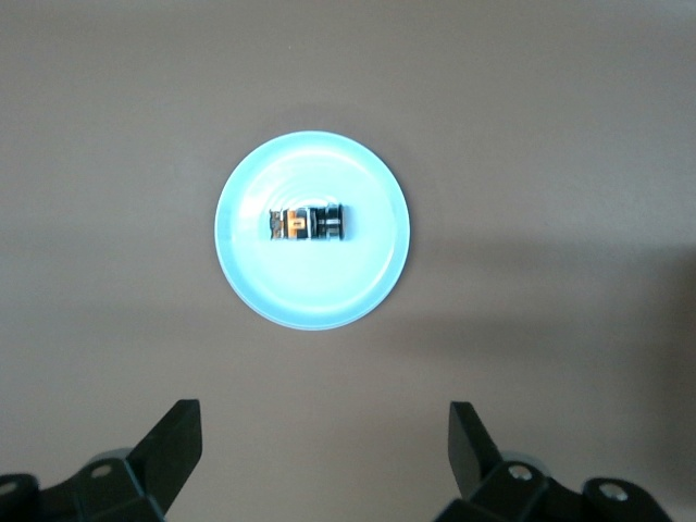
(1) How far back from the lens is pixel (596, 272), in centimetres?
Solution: ~39.6cm
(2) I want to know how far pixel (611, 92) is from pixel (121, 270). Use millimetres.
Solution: ~504mm
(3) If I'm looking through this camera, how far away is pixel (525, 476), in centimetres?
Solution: ~10.3cm
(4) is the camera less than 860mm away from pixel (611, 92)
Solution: Yes
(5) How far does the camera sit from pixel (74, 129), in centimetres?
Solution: ~42.2cm
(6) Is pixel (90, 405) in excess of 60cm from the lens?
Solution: No
